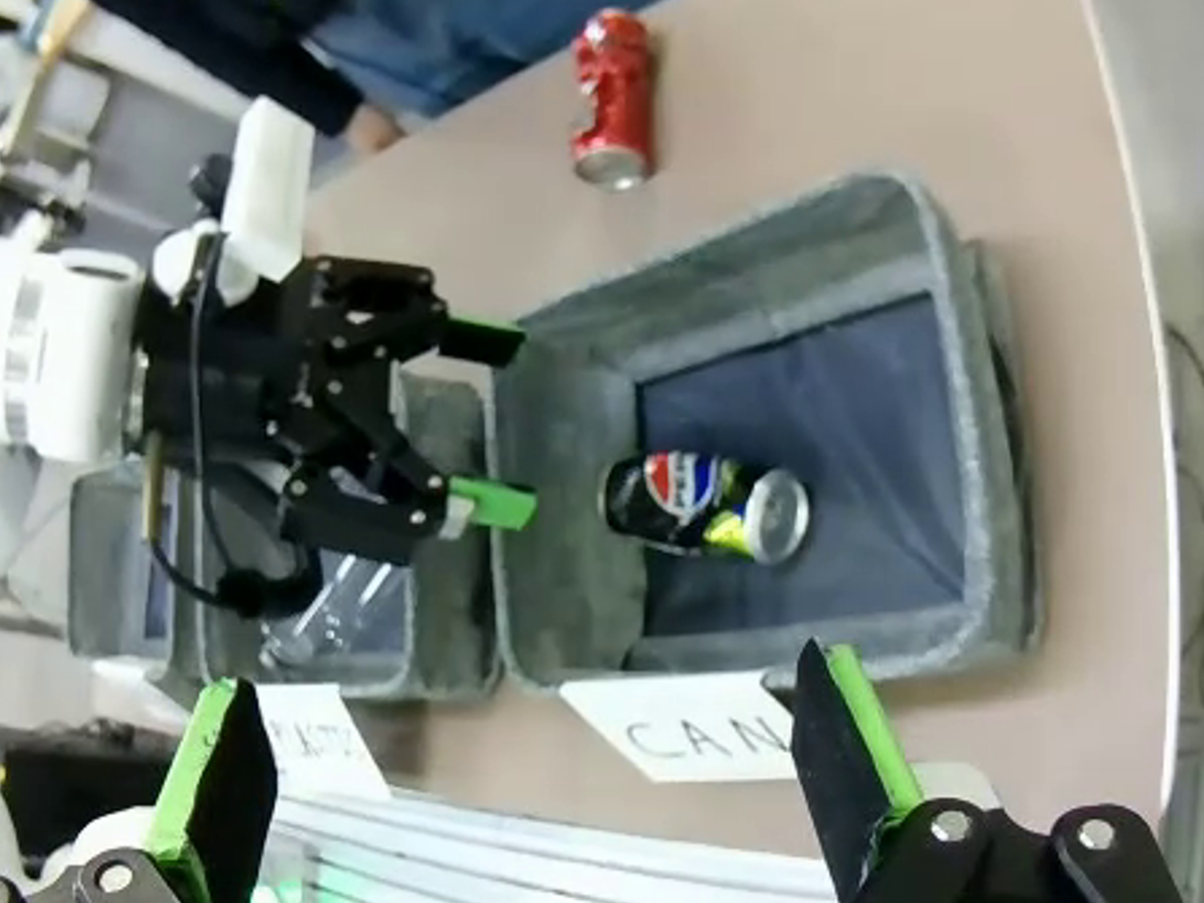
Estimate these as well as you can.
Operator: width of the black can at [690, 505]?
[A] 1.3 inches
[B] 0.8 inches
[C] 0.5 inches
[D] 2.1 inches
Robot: [D] 2.1 inches
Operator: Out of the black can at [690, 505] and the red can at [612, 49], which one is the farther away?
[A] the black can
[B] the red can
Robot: [B] the red can
